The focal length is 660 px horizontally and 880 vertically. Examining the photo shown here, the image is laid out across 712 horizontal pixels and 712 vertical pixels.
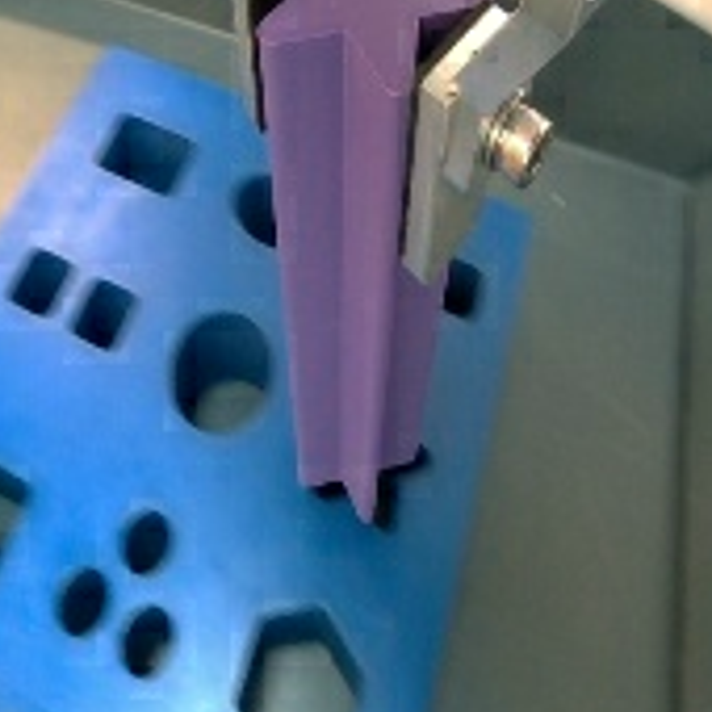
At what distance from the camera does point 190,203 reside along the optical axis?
0.969 feet

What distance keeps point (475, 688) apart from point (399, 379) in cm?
14.6

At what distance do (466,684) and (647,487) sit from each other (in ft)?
0.362

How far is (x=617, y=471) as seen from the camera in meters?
0.314

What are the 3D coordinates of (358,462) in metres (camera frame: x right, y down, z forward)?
(0.000, 0.024, 0.197)

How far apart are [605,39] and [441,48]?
0.266m

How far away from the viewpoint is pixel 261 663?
0.877ft

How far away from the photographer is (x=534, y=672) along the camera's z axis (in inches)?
11.03

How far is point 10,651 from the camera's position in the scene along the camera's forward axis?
0.221 meters

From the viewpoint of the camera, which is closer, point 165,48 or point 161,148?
point 161,148

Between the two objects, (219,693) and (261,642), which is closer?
(219,693)

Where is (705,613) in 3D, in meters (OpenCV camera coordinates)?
(0.144, 0.079, 0.282)

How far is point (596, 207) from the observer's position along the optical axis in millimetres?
370

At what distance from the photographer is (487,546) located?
29.8 cm

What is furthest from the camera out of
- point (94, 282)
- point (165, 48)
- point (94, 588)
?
point (165, 48)

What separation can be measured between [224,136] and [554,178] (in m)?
0.190

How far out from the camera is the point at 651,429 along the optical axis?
32.3 centimetres

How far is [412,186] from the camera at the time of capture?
124 millimetres

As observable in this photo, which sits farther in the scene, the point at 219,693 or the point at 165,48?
the point at 165,48

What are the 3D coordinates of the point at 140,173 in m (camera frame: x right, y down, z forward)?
(-0.116, -0.073, 0.341)

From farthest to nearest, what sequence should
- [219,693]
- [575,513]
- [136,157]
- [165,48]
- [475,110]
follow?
[165,48], [136,157], [575,513], [219,693], [475,110]

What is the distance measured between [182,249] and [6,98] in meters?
0.191
